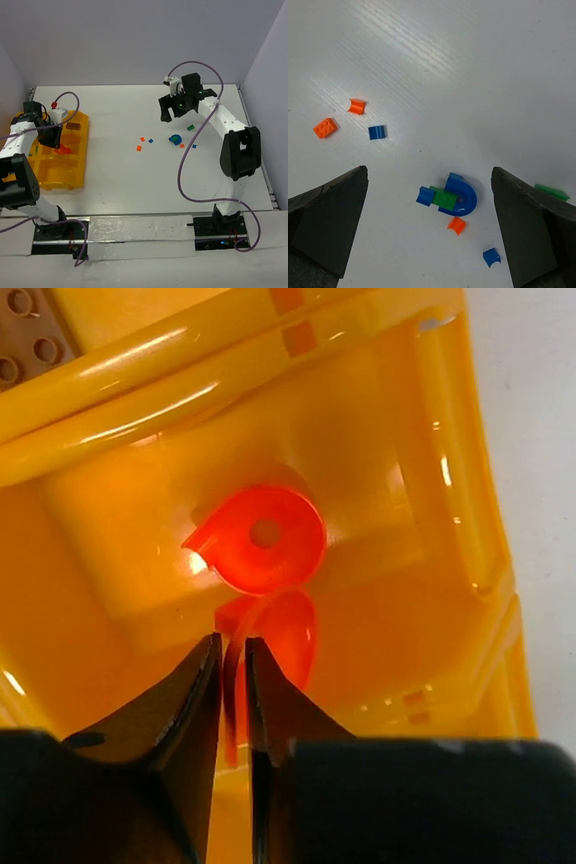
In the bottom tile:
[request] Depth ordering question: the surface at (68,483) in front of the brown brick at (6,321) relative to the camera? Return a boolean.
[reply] false
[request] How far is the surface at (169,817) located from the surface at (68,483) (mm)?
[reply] approximately 166 mm
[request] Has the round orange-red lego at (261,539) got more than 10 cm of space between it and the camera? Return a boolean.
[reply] true
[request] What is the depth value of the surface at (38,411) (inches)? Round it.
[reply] approximately 5 in
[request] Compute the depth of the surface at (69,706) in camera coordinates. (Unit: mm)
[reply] approximately 169 mm
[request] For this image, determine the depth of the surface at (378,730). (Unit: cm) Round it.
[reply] approximately 17 cm
